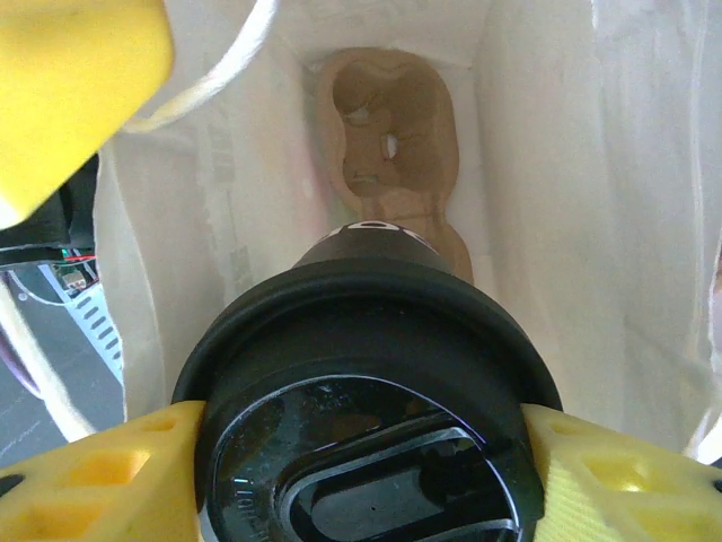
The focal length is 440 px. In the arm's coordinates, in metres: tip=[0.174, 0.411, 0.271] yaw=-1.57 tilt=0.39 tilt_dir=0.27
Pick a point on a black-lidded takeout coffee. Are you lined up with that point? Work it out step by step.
Black-lidded takeout coffee: at (367, 328)
Spot straight below the gripper: (365, 429)
Offset right in the picture ≈ 0.002 m
Offset up in the picture ≈ 0.025 m
Picture right, in the arm's axes = (cos(yaw), sin(yaw)) = (cos(-1.57), sin(-1.57)) = (0.001, -1.000)
Picture up, in the arm's axes = (-sin(yaw), cos(yaw)) = (1.000, 0.001)
Move = offset right × picture right + offset up × picture up = 0.002 × (0.001, -1.000) + 0.025 × (1.000, 0.001) = (0.025, -0.002) m
Target = tip + move = (0.174, 0.411) + (0.025, -0.002) = (0.199, 0.409) m
Distance to move = √(0.025² + (-0.002)²) = 0.025 m
Lined up (within 0.02 m)? 0.025 ≥ 0.02, so no
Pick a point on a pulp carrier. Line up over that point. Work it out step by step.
Pulp carrier: at (388, 136)
Spot straight below the gripper: (365, 429)
Offset right in the picture ≈ -0.008 m (measured in the arm's xy plane; from this camera angle, the point appears right of the landing spot)
Offset up in the picture ≈ 0.109 m
Picture right, in the arm's axes = (cos(yaw), sin(yaw)) = (cos(-1.57), sin(-1.57)) = (0.001, -1.000)
Picture up, in the arm's axes = (-sin(yaw), cos(yaw)) = (1.000, 0.001)
Move = offset right × picture right + offset up × picture up = -0.008 × (0.001, -1.000) + 0.109 × (1.000, 0.001) = (0.109, 0.008) m
Target = tip + move = (0.174, 0.411) + (0.109, 0.008) = (0.283, 0.419) m
Distance to move = √(0.109² + 0.008²) = 0.109 m
Lined up already (within 0.02 m)? 0.109 ≥ 0.02, so no
